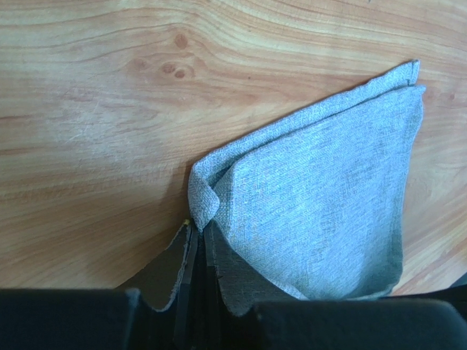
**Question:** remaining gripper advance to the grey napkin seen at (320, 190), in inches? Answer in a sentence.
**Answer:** Along the gripper's pointing direction, the grey napkin seen at (320, 190) lies ahead of the fingertips by 1.8 inches.

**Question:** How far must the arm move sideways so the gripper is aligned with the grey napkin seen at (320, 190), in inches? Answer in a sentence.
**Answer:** Taken left-right from the claw, the grey napkin seen at (320, 190) is located 2.8 inches right.

